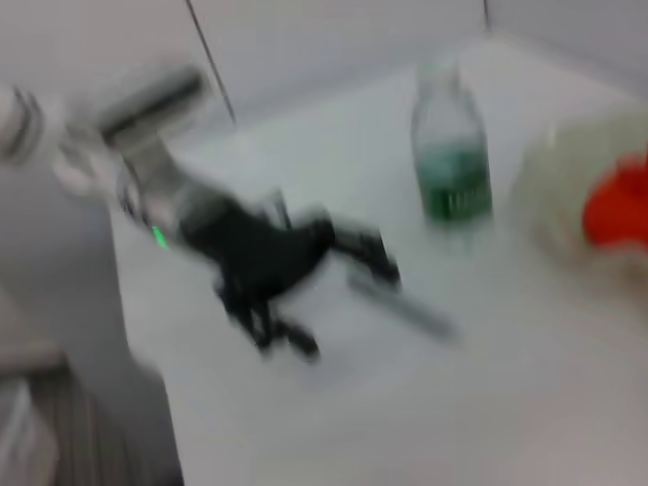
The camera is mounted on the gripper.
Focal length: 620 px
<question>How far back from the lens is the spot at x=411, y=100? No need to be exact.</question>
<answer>Around 0.83 m</answer>
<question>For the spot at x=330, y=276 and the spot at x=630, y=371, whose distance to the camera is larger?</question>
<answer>The spot at x=330, y=276</answer>
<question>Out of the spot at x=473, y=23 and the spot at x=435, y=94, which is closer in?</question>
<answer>The spot at x=435, y=94</answer>
